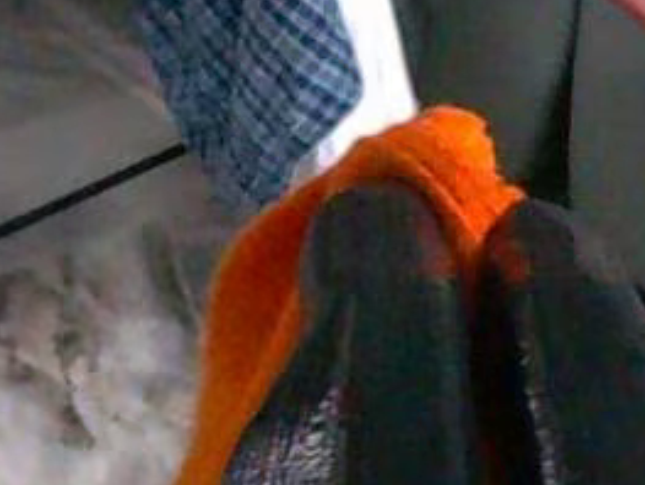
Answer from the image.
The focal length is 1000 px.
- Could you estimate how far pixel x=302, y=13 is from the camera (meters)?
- 0.662 m
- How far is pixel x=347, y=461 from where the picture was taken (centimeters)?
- 6.1 cm
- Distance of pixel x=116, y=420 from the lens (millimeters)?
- 1045 mm
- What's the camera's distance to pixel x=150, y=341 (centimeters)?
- 112.5 cm
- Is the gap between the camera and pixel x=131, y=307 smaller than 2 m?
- Yes
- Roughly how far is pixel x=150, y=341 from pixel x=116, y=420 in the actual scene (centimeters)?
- 11.0 cm
